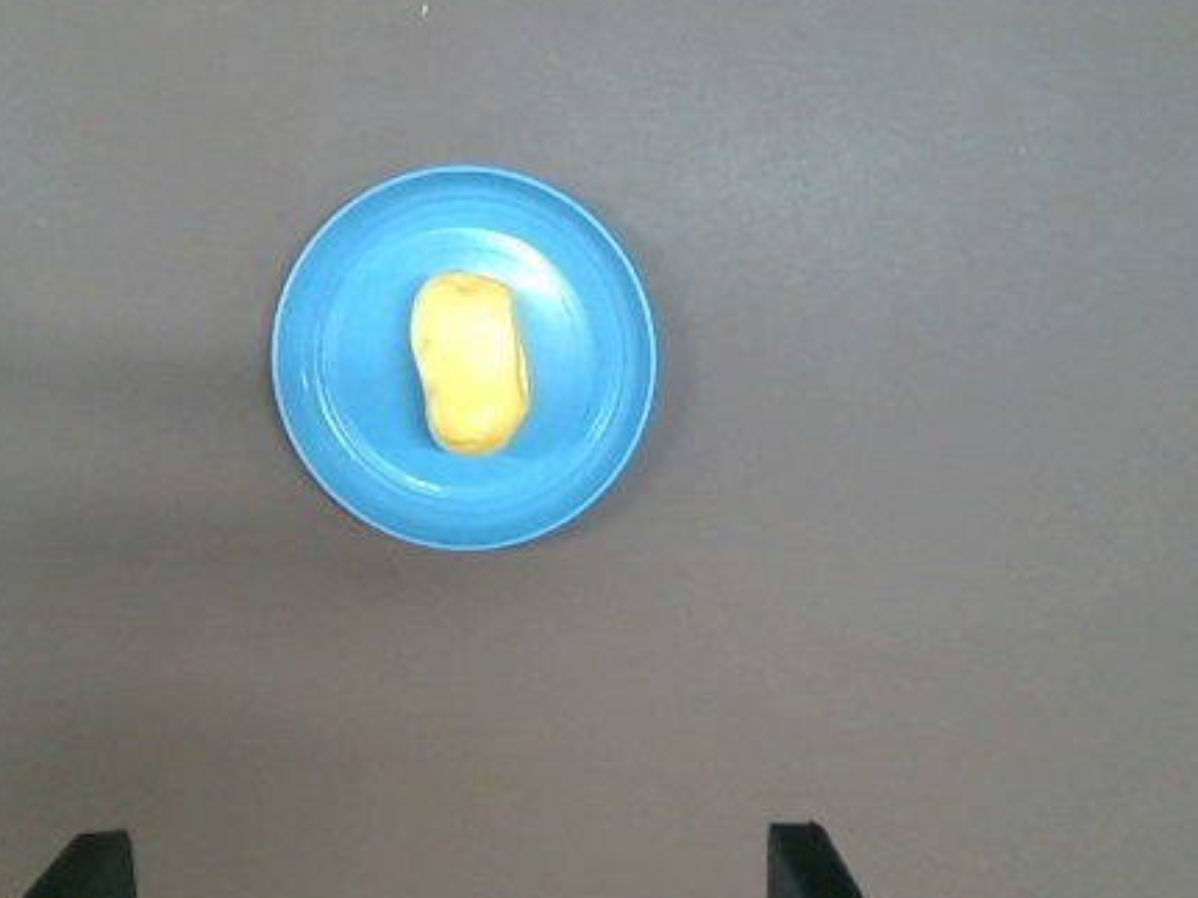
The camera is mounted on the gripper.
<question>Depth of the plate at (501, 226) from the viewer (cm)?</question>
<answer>54.7 cm</answer>
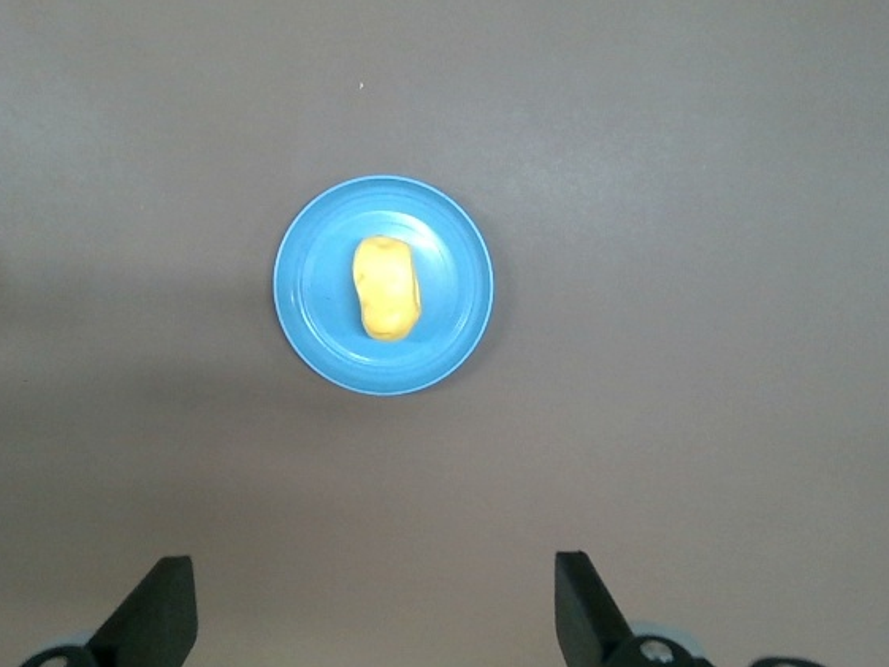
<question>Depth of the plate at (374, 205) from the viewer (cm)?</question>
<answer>54.4 cm</answer>
